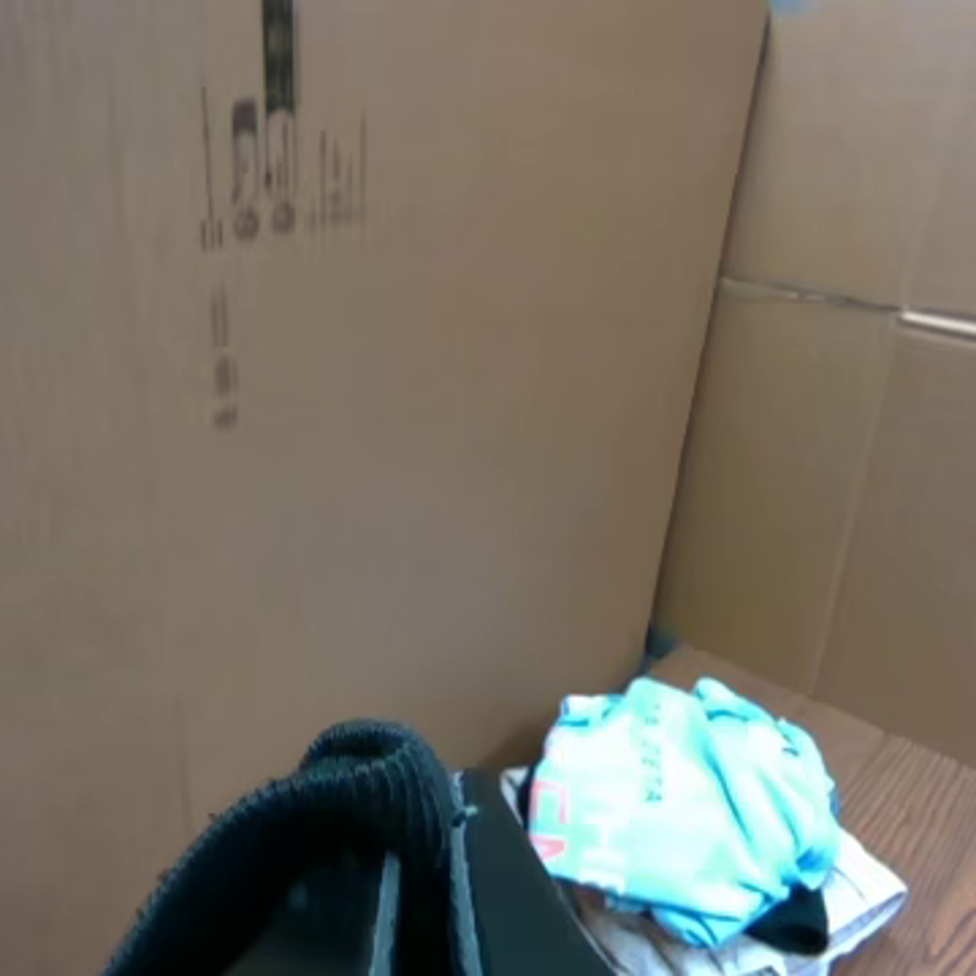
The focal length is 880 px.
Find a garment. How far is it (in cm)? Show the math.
Location: (684, 817)
Endpoints: (548, 734), (824, 873)
Span in pixels = √((824 - 548)² + (873 - 734)²) = 309 px
Physical span ≈ 23.2 cm
Depth = focal length × physical span / span in pixels = 880 × 23.2 / 309 = 66.1 cm
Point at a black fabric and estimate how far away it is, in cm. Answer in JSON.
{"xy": [793, 925], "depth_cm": 65.1}
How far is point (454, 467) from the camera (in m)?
0.67
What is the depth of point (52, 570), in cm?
43.7
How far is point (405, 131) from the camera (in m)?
0.51
